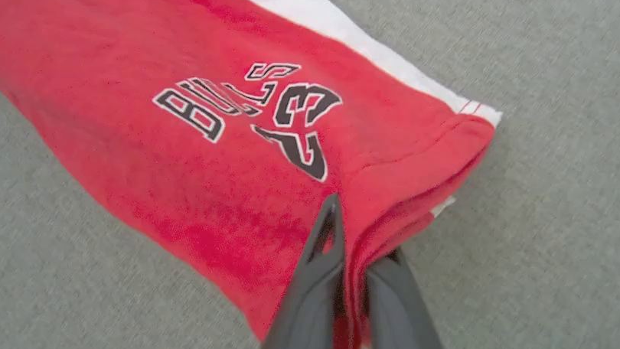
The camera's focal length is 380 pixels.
The real-world distance between point (50,161) and point (487,98) is approximately 229 mm.
The range from the camera to point (30,131) is 216 mm.
For point (474,327) versus point (50,161), the deeper object is point (50,161).
